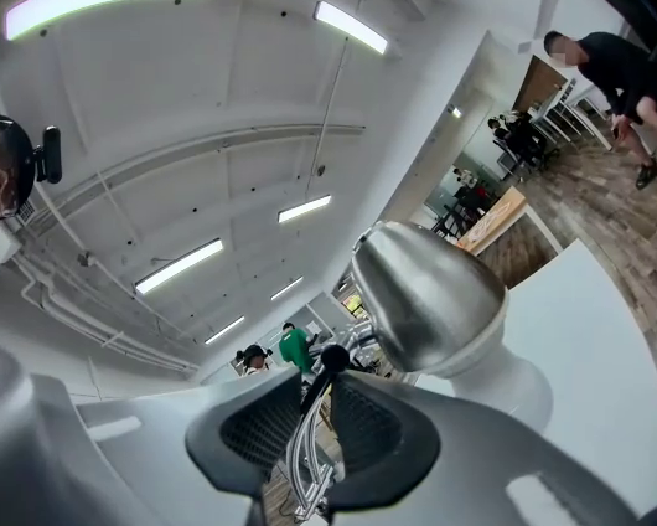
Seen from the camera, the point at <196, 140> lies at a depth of 151.9 cm.
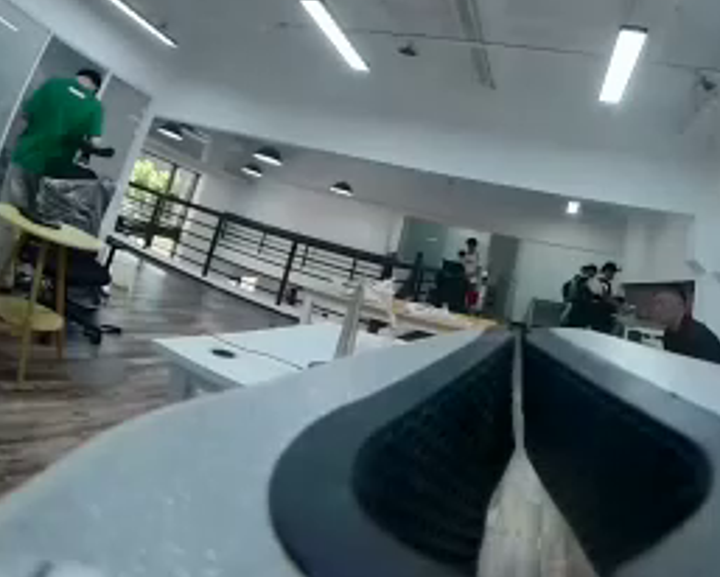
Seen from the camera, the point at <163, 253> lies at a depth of 648.2 cm.
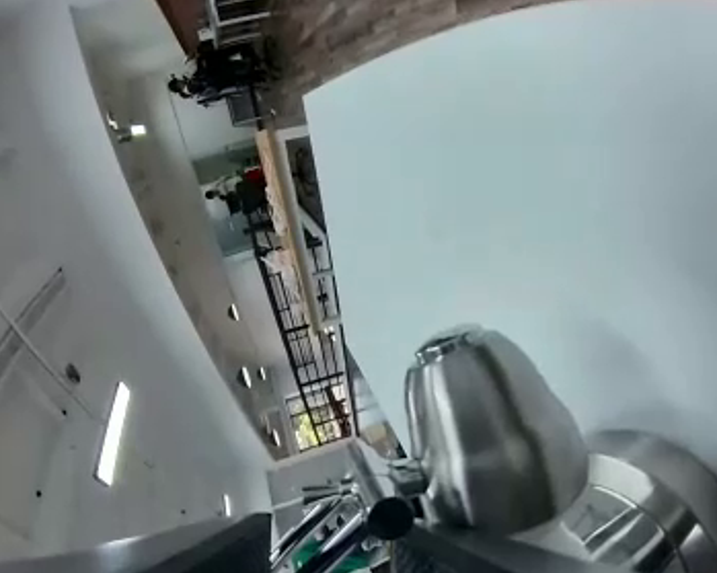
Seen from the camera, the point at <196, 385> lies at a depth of 450.0 cm.
